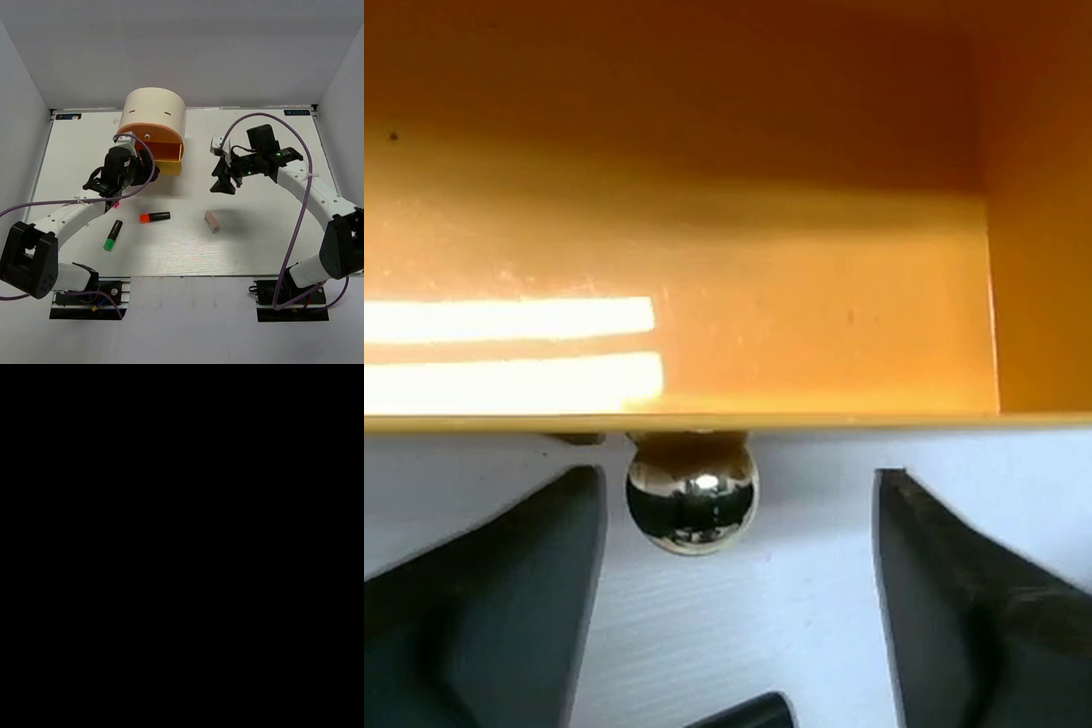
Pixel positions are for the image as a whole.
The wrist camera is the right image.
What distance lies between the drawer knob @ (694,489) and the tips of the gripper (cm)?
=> About 2.5 centimetres from the drawer knob @ (694,489).
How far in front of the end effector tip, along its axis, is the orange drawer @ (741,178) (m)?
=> Approximately 0.071 metres.
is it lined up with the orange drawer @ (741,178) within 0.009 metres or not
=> no
